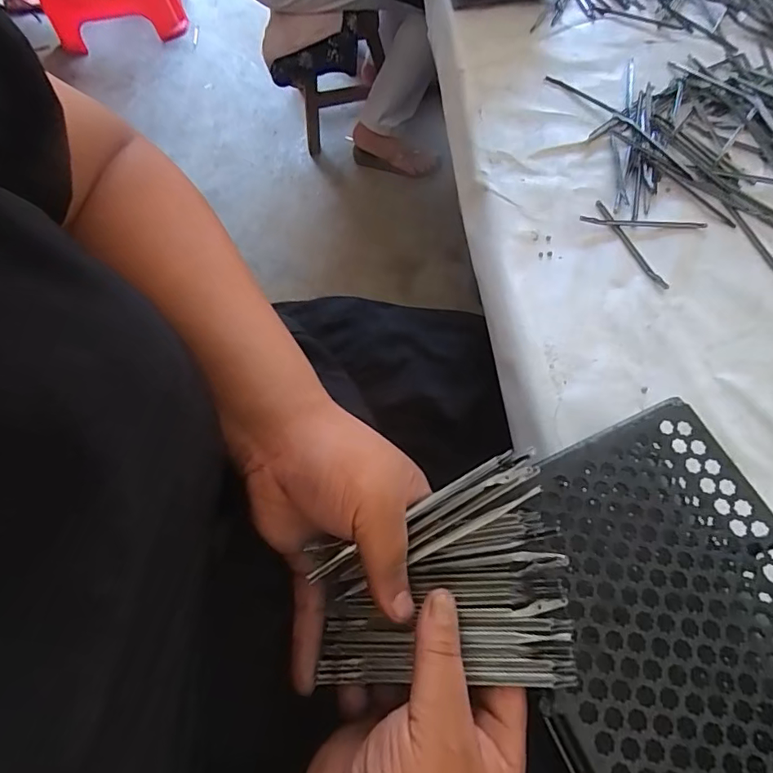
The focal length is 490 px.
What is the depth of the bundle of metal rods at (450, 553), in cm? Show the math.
Endpoints: (310, 572), (566, 570)
Actual size ≈ 12.7 cm
Apparent size = √((566 − 310)² + (572 − 570)²) = 256 px
Depth = focal length × actual size ÷ apparent size = 490 × 12.7 ÷ 256 = 24.3 cm
